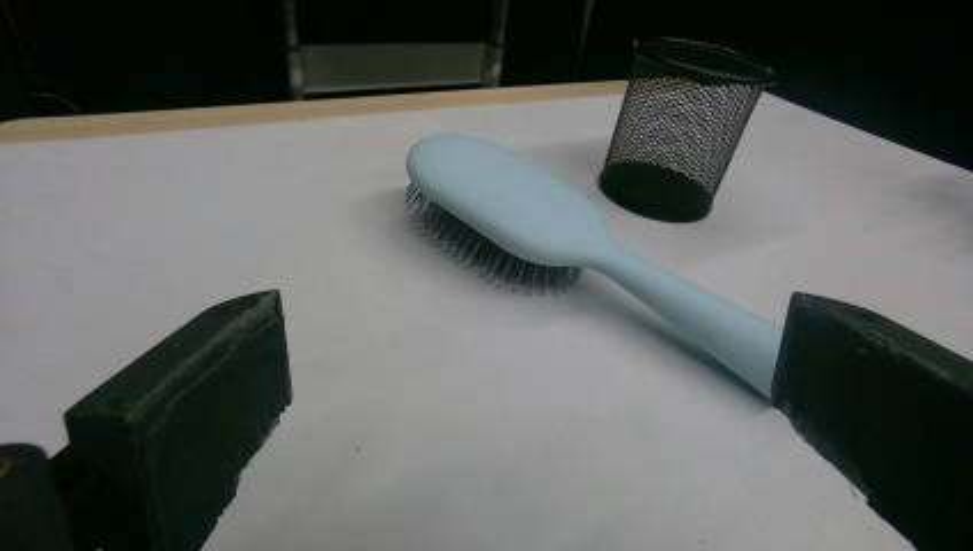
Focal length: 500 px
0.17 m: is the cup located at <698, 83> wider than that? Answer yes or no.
No

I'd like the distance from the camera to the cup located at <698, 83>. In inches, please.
Approximately 11.2 in

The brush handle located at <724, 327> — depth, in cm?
Approximately 21.9 cm

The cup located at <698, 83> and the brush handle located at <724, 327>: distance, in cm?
Approximately 14.9 cm

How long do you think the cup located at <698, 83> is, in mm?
Approximately 125 mm

